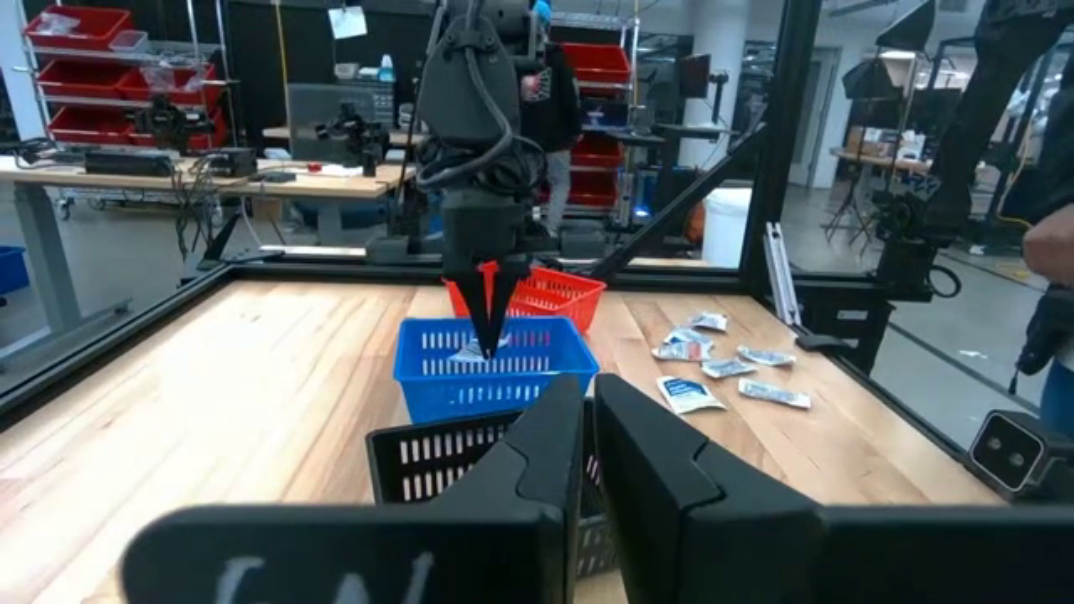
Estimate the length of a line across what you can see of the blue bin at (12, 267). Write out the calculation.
Physical size ≈ 17.5 cm
Opposite edges: (15, 247), (15, 291)
Size in pixels = 291 - 247 = 44 px
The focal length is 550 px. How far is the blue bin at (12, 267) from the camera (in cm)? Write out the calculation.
Depth = focal length · physical size / size in pixels = 550 · 17.5 / 44 = 218.8 cm
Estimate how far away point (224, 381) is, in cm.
49.1
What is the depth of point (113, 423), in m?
0.421
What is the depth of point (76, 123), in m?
2.726
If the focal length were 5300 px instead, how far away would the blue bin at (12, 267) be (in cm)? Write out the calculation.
Depth = focal length · physical size / size in pixels = 5300 · 17.5 / 44 = 2108.0 cm
